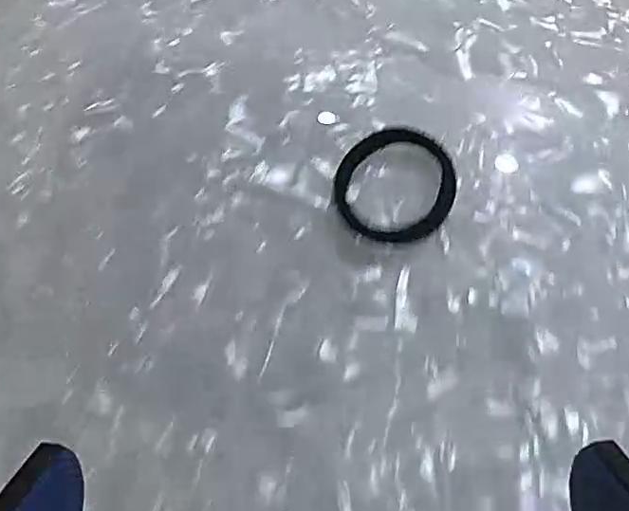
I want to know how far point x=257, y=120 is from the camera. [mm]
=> around 261 millimeters
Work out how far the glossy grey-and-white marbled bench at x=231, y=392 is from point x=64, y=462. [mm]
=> around 114 millimeters
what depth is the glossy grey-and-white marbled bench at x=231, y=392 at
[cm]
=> around 21.0 centimeters
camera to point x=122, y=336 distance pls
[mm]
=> around 223 millimeters
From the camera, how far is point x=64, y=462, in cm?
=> around 9.8 centimeters
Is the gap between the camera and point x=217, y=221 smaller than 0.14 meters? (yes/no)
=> no
